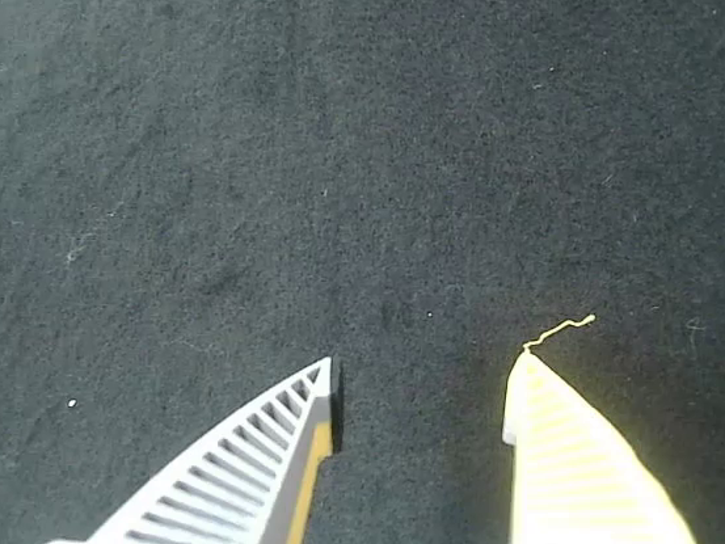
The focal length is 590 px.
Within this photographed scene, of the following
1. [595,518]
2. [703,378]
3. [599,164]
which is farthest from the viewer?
[599,164]

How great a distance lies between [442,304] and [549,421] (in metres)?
0.068

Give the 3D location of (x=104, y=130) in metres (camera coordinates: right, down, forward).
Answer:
(-0.096, -0.053, 0.224)

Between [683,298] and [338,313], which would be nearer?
[683,298]

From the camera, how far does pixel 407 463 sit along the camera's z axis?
0.162 metres

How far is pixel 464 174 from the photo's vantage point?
0.183 meters

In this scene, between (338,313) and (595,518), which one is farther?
(338,313)

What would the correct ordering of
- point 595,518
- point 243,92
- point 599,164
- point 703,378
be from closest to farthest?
point 595,518 < point 703,378 < point 599,164 < point 243,92

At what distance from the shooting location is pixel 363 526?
0.160 meters

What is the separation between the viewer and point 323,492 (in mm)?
165

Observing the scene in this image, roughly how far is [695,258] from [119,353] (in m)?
0.174

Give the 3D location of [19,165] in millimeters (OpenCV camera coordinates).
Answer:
(-131, -40, 230)

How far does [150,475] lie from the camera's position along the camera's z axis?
0.591ft

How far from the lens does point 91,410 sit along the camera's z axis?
0.191 metres

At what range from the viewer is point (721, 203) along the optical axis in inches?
6.35

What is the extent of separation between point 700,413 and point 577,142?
81 mm

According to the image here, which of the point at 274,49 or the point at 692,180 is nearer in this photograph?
the point at 692,180

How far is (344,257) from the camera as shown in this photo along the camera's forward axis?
0.184 m

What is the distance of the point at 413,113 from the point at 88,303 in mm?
126

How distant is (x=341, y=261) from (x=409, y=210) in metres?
0.026

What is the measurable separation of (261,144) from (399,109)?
0.159 ft

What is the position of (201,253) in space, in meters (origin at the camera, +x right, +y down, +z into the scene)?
(-0.053, -0.006, 0.198)

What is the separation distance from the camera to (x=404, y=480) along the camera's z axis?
16.1cm
